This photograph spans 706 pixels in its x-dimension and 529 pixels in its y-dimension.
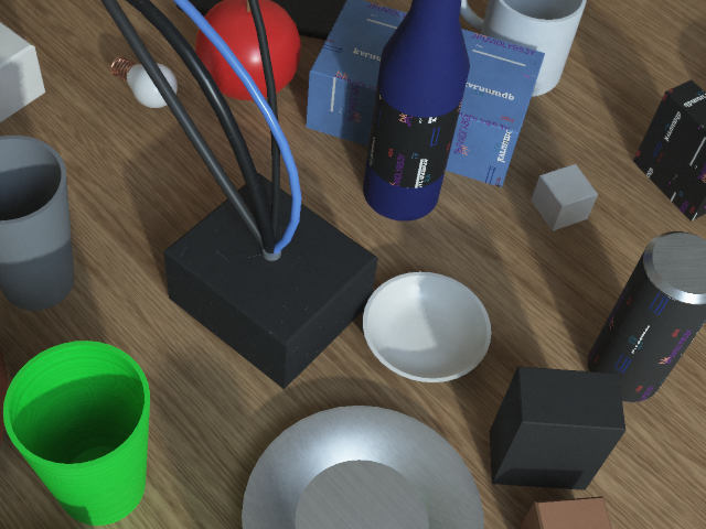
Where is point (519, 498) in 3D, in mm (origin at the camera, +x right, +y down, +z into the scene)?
(107, 151, 659)

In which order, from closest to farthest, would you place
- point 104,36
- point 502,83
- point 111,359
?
point 111,359, point 502,83, point 104,36

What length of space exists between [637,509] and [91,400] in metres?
0.353

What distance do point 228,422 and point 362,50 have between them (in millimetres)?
309

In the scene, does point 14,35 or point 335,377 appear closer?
point 335,377

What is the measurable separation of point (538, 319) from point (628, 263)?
0.300 ft

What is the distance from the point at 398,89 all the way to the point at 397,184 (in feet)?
0.303

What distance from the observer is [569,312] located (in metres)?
0.746

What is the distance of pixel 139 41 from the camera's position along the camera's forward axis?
622 mm

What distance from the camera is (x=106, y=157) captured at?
2.604 ft

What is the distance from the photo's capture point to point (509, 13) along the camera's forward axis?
0.808 metres

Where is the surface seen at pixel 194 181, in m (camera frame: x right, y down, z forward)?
(-0.122, -0.064, 0.787)

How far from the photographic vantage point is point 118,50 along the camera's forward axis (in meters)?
0.861

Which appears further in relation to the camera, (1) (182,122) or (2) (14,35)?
(2) (14,35)

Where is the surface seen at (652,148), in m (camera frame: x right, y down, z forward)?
(0.237, -0.092, 0.808)

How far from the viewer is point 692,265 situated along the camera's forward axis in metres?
0.610

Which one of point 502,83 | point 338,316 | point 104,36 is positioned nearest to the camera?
point 338,316

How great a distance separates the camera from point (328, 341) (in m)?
0.705

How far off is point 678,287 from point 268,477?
27.5cm

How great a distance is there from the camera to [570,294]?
755 mm

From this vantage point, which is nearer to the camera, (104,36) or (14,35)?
(14,35)

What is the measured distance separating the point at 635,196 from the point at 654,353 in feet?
0.667

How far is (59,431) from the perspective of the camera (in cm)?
61.6
